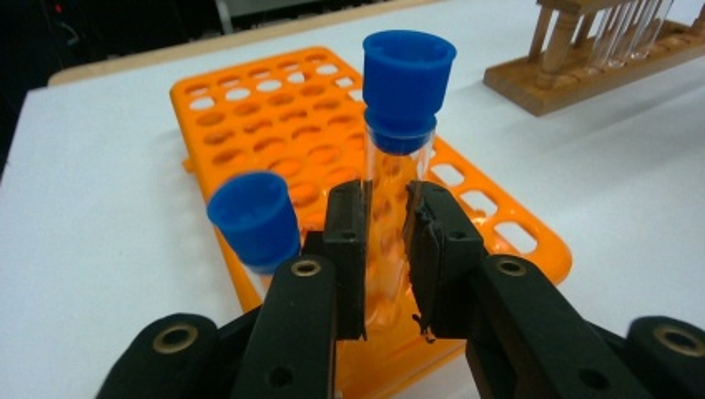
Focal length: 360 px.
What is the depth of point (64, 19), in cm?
155.7
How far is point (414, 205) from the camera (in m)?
0.080
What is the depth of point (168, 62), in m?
0.394
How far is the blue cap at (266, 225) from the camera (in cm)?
6.8
